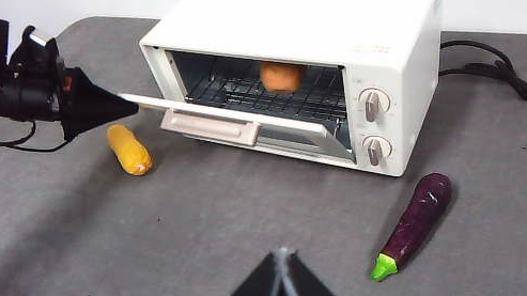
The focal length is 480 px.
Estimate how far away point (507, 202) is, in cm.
61.8
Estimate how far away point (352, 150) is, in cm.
64.3
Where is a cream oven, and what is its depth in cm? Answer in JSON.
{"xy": [309, 5], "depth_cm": 63.3}
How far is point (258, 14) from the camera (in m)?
0.640
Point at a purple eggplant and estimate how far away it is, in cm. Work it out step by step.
Pixel: (416, 223)
Opposite edges: (386, 277), (444, 175)
Size in pixels = √((444 − 386)² + (277 − 175)²) = 117 px
Physical size ≈ 15.2 cm
Depth = focal length × physical size ÷ size in pixels = 480 × 15.2 ÷ 117 = 62.4 cm
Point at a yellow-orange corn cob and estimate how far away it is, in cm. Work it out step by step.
Pixel: (129, 150)
Opposite edges: (116, 157), (141, 142)
Size in pixels = √((141 − 116)² + (157 − 142)²) = 29 px
Physical size ≈ 4.4 cm
Depth = focal length × physical size ÷ size in pixels = 480 × 4.4 ÷ 29 = 72.8 cm
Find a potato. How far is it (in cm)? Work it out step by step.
Pixel: (279, 76)
Opposite edges: (260, 76), (300, 80)
Size in pixels = √((300 − 260)² + (80 − 76)²) = 40 px
Physical size ≈ 5.4 cm
Depth = focal length × physical size ÷ size in pixels = 480 × 5.4 ÷ 40 = 64.8 cm
